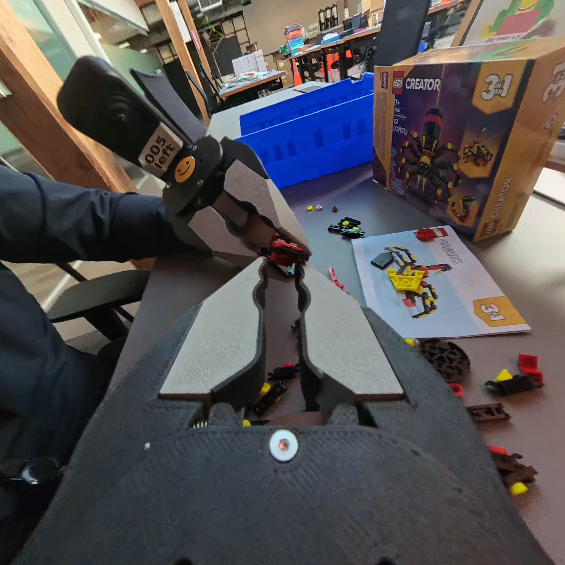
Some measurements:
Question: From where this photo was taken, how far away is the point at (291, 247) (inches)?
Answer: 5.8 in

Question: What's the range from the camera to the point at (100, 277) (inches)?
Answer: 19.3 in

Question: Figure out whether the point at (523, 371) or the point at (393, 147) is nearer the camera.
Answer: the point at (523, 371)

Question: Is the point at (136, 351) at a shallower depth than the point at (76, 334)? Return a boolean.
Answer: true

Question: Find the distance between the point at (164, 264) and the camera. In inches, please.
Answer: 14.4 in

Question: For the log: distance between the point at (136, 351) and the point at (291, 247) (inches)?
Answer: 8.5 in

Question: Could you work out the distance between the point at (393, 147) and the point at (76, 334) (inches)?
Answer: 75.7 in

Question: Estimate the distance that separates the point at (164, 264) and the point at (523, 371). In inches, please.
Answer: 16.0 in

